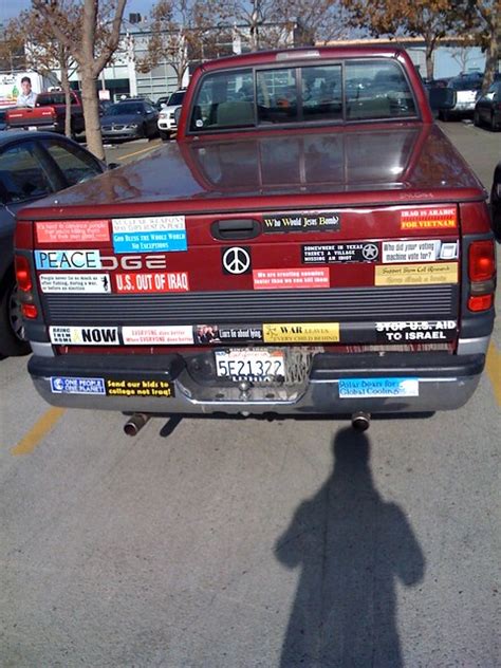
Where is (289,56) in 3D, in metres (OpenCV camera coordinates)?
(0.28, -2.00, 5.50)

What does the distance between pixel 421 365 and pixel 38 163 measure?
4230mm

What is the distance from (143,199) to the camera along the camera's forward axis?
11.2 ft

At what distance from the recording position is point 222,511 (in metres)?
3.69

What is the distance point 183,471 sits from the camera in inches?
161

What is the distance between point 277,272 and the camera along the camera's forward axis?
3240mm

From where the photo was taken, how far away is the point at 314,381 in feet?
10.9

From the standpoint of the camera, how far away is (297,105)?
5480 millimetres

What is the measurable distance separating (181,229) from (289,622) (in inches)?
65.1

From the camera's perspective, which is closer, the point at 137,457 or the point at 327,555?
the point at 327,555

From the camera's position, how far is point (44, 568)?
3348mm

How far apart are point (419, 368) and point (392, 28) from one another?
38.1 meters

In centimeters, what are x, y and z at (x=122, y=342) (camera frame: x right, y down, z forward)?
(-60, 4, 354)

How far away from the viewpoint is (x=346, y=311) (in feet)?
10.7

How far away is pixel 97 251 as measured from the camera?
3387mm

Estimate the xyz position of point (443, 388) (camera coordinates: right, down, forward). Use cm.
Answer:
(83, 24, 329)

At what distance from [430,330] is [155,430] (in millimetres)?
2008

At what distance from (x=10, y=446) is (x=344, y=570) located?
2267 millimetres

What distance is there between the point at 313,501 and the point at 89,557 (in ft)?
3.59

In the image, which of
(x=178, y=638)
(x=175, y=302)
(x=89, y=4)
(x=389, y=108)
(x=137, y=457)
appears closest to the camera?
(x=178, y=638)

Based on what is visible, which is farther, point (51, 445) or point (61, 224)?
point (51, 445)

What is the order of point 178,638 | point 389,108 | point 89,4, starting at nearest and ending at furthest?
point 178,638
point 389,108
point 89,4

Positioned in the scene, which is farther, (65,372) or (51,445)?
(51,445)
